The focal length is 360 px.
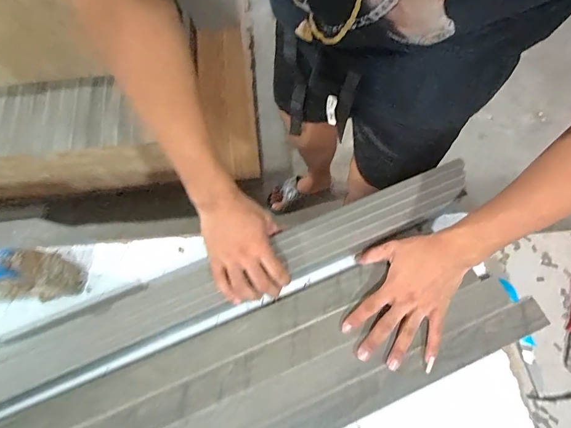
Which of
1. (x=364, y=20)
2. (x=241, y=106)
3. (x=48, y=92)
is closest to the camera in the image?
(x=364, y=20)

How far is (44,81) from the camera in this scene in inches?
48.61

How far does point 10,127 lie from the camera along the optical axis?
3.816 ft

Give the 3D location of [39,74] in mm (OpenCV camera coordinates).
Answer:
(-803, -458, 1205)

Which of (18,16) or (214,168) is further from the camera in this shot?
(18,16)

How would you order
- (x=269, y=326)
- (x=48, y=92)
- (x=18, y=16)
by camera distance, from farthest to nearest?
1. (x=48, y=92)
2. (x=18, y=16)
3. (x=269, y=326)

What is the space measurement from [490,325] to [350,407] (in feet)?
0.745

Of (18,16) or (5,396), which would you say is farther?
(18,16)

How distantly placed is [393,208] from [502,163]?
1.438 meters

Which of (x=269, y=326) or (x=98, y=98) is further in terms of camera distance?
(x=98, y=98)

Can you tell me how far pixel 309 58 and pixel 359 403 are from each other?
48.4 centimetres

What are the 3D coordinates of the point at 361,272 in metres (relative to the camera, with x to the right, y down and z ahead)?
(0.116, 0.088, 0.537)

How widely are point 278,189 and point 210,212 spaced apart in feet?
3.182

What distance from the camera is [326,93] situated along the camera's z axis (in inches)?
22.77

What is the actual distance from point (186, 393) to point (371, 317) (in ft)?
0.887

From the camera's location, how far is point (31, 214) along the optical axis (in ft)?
5.014

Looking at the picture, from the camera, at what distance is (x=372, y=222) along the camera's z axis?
53.5 cm

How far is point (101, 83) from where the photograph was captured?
1.219 meters

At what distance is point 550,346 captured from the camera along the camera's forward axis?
620mm

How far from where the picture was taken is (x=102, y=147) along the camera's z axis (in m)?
1.161

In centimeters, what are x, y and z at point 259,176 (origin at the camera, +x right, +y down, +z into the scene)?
(-11.0, -16.0, 152.5)

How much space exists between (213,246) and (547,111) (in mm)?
1788

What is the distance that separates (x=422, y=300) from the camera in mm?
479
